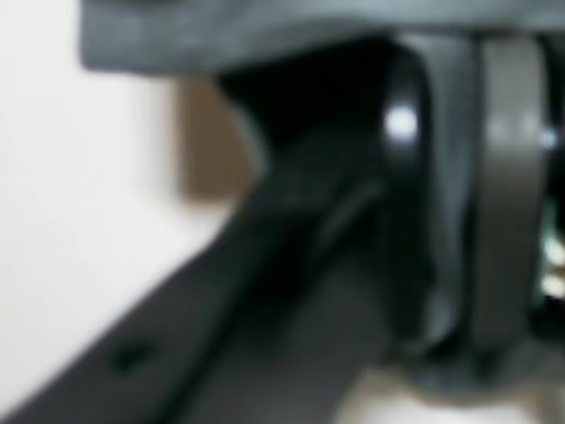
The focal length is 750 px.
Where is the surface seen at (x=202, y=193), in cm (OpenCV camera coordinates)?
(-1.2, -0.3, 13.2)

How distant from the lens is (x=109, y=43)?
110mm

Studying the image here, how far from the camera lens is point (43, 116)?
13.8cm

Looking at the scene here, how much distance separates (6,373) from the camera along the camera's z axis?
15.2 cm

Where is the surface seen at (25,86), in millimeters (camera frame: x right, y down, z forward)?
(-42, -22, 139)

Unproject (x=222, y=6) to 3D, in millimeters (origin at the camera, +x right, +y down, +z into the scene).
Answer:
(-8, -28, 106)

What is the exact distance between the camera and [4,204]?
0.14 m

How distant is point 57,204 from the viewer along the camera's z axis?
0.14 metres

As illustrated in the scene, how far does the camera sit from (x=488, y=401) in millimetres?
126

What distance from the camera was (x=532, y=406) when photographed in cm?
12.5

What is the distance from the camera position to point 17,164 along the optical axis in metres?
0.14

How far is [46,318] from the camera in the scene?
0.481 ft
